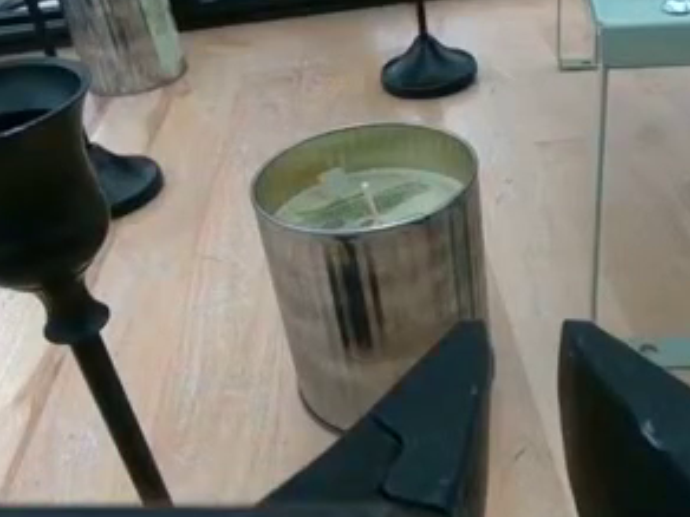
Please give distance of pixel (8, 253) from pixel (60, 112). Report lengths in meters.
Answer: 0.023m
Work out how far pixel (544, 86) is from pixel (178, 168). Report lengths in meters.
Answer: 0.245m
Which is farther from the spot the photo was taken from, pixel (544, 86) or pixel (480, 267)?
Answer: pixel (544, 86)
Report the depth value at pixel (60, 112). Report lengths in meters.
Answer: 0.114m
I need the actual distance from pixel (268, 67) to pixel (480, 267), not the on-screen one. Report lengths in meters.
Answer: 0.395m
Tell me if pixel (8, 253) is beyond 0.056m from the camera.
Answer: yes
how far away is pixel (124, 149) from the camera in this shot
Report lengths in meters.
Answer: 0.516m
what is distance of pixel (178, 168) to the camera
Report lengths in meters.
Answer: 0.482m
